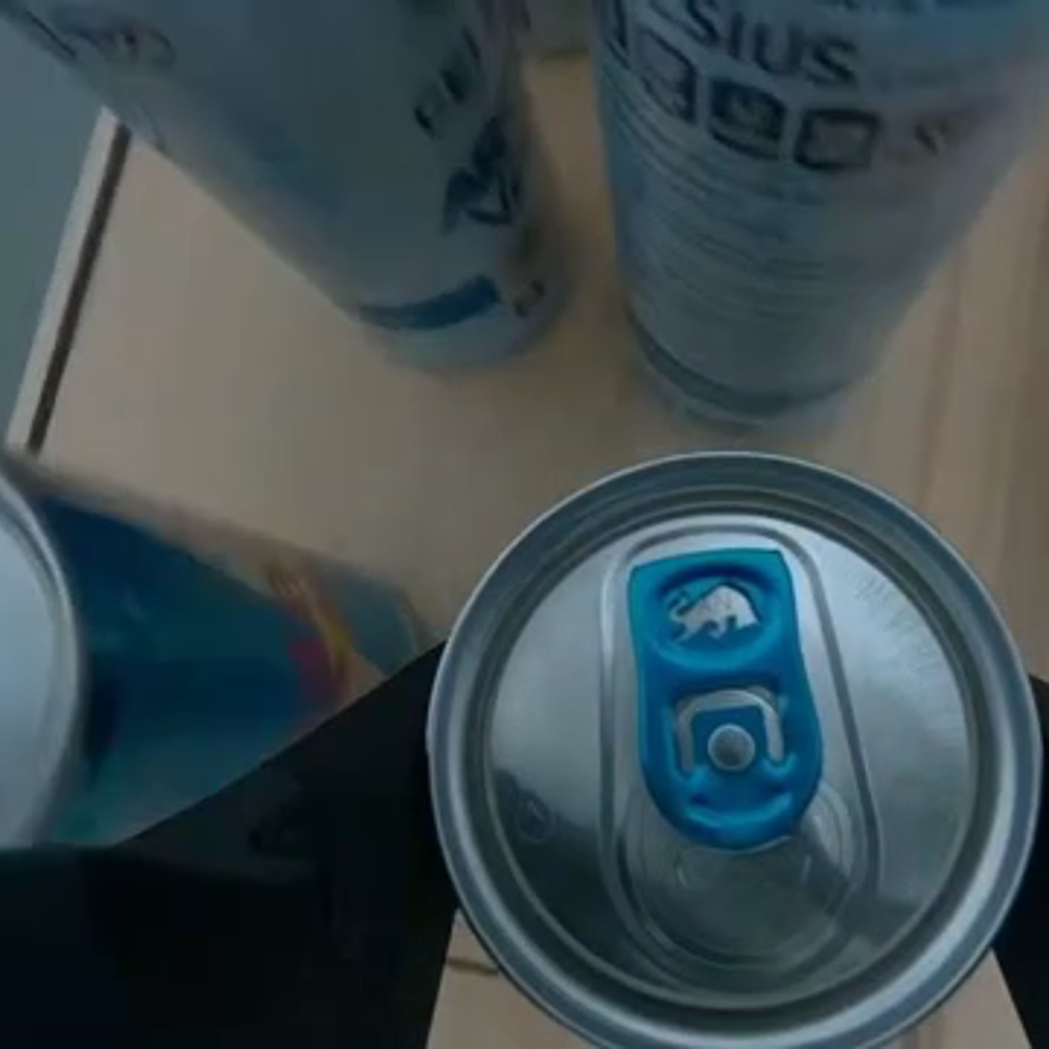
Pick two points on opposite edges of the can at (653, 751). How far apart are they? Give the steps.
True size ≈ 5.1 cm
Opposite edges: (432, 751), (1038, 751)
Size in pixels = 1038 − 432 = 606 px
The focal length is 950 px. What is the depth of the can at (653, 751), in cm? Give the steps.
Depth = focal length × true size ÷ size in pixels = 950 × 5.1 ÷ 606 = 8.0 cm
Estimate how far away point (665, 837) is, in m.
0.078
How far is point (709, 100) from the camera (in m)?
0.090
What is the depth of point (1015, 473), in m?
0.260
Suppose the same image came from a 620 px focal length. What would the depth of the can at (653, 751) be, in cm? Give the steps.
Depth = focal length × true size ÷ size in pixels = 620 × 5.1 ÷ 606 = 5.2 cm
